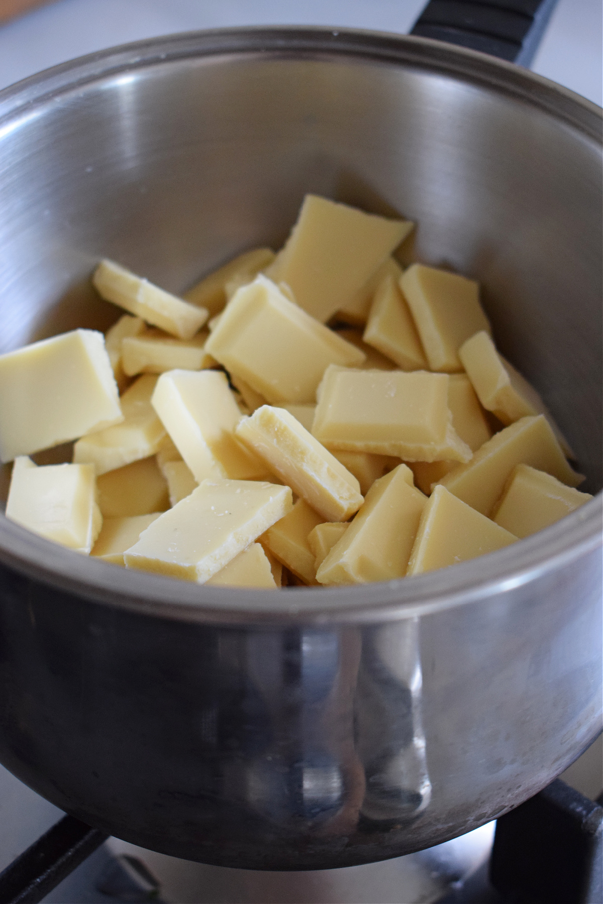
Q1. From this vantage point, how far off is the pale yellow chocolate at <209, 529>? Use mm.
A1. 248 millimeters or so.

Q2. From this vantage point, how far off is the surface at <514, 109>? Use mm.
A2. 306 millimeters or so.

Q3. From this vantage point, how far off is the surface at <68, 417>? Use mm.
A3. 310 millimeters or so.

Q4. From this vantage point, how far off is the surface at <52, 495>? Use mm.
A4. 287 millimeters or so.

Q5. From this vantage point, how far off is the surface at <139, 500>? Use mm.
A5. 319 millimeters or so.

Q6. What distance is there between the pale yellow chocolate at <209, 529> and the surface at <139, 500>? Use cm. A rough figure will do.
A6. About 7 centimeters apart.

